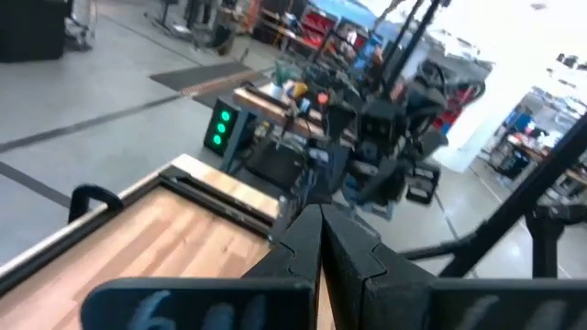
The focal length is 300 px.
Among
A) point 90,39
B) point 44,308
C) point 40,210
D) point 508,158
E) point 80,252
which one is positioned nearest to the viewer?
point 44,308

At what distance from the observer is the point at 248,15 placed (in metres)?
5.191

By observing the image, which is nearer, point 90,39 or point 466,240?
point 466,240

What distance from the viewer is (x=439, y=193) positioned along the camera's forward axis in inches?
159.15

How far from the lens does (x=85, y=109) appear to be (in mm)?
2385

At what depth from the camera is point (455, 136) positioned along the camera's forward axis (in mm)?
4887

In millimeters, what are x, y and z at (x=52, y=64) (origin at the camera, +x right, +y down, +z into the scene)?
(-2285, -968, 2764)

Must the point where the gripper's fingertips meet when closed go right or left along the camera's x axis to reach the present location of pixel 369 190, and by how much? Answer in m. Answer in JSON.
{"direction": "right", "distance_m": 0.079}

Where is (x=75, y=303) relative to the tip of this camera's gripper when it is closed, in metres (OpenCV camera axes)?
(-0.342, 0.188, 0.334)

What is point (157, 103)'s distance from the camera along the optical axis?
297.4 centimetres

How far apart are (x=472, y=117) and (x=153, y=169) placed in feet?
15.342

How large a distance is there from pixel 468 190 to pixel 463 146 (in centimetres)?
73.3

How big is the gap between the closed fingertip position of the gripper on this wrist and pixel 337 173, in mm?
294

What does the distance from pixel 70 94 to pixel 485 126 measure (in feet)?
17.575

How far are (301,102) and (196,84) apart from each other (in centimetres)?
258.9

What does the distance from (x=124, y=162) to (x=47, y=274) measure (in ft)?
5.866

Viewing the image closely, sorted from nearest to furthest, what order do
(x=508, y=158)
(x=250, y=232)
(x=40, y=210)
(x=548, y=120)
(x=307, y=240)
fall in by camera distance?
(x=307, y=240) < (x=250, y=232) < (x=40, y=210) < (x=548, y=120) < (x=508, y=158)

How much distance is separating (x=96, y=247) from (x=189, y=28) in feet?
18.257

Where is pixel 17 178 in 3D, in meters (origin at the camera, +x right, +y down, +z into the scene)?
(-1.504, 0.059, 1.592)

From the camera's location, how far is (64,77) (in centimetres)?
266.3

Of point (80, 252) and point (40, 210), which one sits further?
point (40, 210)

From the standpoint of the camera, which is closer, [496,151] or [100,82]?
[100,82]

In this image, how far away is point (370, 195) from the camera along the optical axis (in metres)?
0.365

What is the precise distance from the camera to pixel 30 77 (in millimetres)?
2446

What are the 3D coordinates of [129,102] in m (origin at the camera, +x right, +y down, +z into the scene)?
(-1.552, -0.611, 2.764)

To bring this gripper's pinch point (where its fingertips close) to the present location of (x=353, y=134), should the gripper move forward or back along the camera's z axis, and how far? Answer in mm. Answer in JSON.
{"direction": "forward", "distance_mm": 312}

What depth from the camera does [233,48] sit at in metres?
5.497
